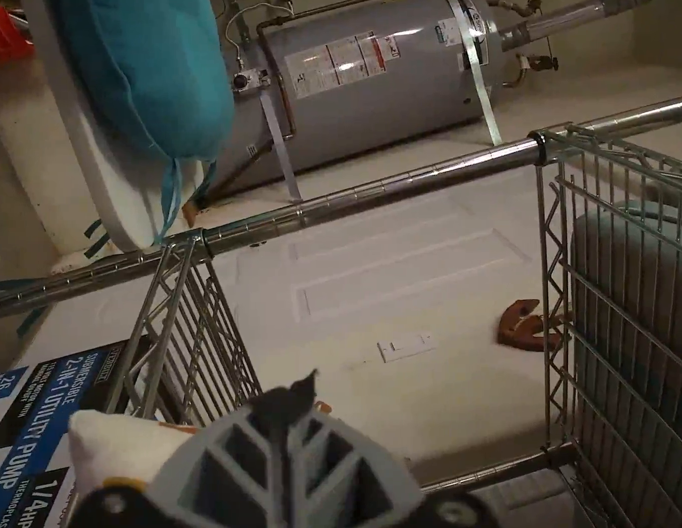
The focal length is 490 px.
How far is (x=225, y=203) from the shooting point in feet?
7.12

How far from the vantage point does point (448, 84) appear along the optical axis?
205.4 cm

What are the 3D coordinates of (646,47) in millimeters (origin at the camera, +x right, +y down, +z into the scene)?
(1735, -1211, 2643)

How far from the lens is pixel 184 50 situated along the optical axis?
0.44 m

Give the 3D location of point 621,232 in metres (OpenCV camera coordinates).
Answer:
(0.242, -0.028, 0.421)

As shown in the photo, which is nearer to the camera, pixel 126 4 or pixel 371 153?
pixel 126 4

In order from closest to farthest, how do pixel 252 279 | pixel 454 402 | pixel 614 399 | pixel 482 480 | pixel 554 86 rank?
pixel 614 399
pixel 482 480
pixel 454 402
pixel 252 279
pixel 554 86

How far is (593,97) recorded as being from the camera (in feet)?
7.50

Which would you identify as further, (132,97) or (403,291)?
(403,291)

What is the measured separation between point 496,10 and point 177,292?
8.221ft

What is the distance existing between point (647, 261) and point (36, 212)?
215.3cm

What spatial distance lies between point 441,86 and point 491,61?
0.23 m

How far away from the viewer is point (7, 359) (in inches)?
56.38

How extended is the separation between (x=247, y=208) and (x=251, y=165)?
0.603 ft

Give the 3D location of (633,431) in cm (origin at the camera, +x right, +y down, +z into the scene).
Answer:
(29.2, 16.4, 47.2)

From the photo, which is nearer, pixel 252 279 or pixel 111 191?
pixel 111 191

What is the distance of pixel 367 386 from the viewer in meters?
0.97

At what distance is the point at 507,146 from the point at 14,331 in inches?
66.61

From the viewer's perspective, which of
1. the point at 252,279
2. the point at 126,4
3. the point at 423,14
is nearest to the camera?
the point at 126,4

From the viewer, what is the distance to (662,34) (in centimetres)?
248.7

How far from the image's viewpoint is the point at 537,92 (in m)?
2.53

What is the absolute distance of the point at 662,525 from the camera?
44.1 centimetres

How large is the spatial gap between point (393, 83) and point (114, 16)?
1.79 meters
